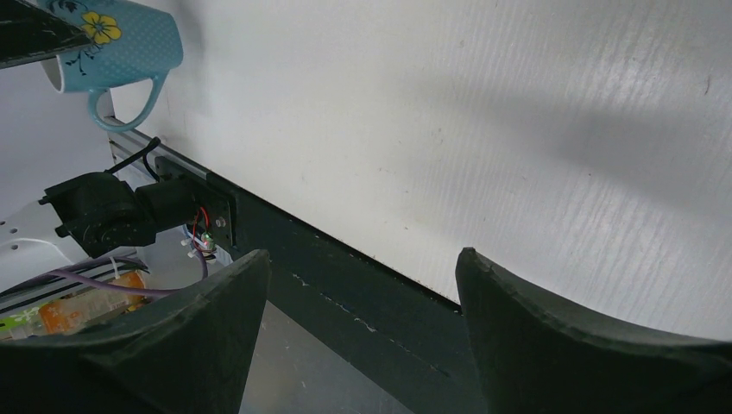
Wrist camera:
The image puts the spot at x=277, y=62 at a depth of 324 mm.
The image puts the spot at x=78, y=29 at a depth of 294 mm.
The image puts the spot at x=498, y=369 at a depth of 105 mm.
